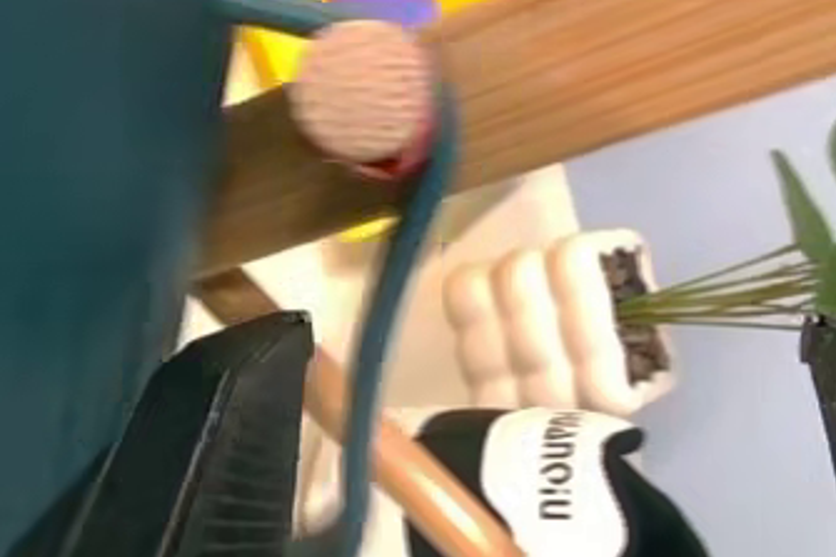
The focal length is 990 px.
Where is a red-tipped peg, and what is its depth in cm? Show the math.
Position in the image: (365, 91)
Edge pixels: (339, 162), (386, 22)
Span in pixels = √((386 − 339)² + (162 − 22)²) = 148 px
True span ≈ 1.7 cm
Distance from the camera = focal length × true span ÷ span in pixels = 990 × 1.7 ÷ 148 = 11.4 cm
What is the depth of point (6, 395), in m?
0.100
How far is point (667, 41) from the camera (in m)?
0.114
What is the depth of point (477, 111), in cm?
12.4
